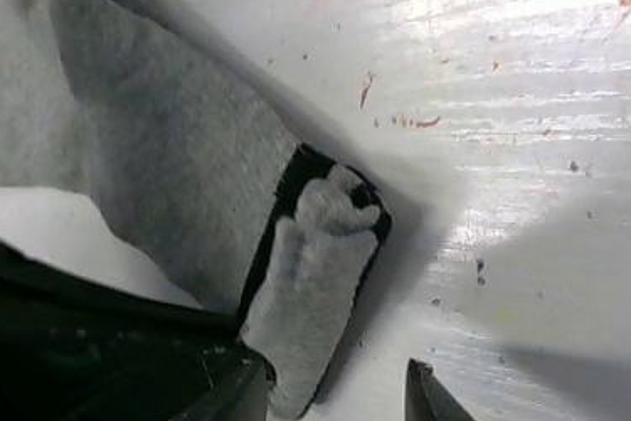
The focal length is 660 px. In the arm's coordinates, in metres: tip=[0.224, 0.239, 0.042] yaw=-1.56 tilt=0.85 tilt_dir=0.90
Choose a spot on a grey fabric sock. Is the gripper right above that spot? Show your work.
Grey fabric sock: at (153, 142)
Spot straight below the gripper: (424, 334)
Error right in the image ≈ -0.092 m
Error up in the image ≈ 0.043 m
Image right, in the arm's axes = (cos(yaw), sin(yaw)) = (cos(-1.56), sin(-1.56)) = (0.011, -1.000)
Image up, in the arm's axes = (-sin(yaw), cos(yaw)) = (1.000, 0.011)
Move = error right × image right + error up × image up = -0.092 × (0.011, -1.000) + 0.043 × (1.000, 0.011) = (0.042, 0.092) m
Goal = tip + move = (0.224, 0.239) + (0.042, 0.092) = (0.266, 0.331) m
Length of the move = √(0.042² + 0.092²) = 0.101 m
Lined up (within 0.02 m)? 0.101 ≥ 0.02, so no
